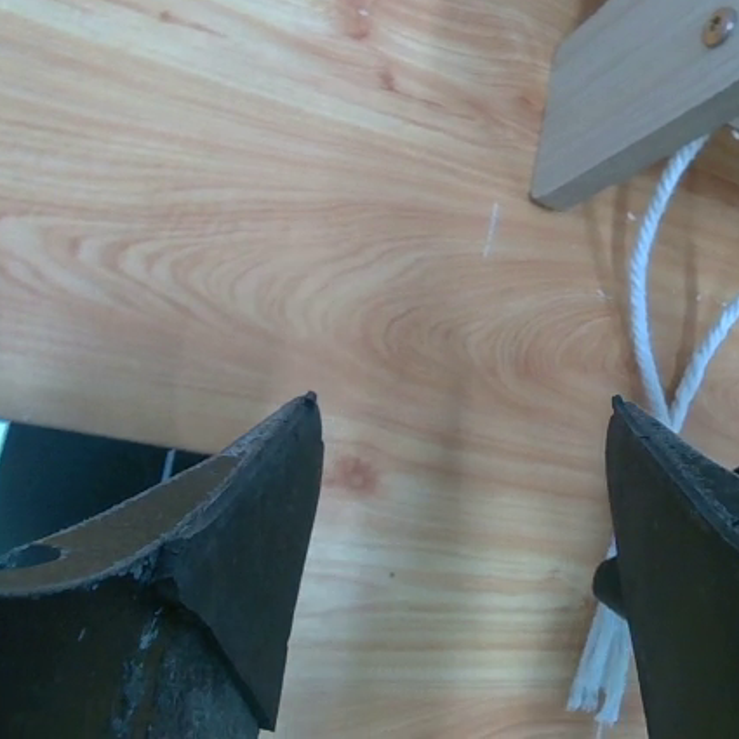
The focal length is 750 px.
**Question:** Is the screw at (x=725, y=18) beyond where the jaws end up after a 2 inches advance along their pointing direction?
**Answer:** Yes.

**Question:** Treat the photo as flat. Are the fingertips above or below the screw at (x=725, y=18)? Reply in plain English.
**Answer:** In the photo, the fingertips are below the screw at (x=725, y=18).

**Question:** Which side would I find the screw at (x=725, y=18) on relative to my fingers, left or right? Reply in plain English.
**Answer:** The screw at (x=725, y=18) is positioned to the gripper's right.

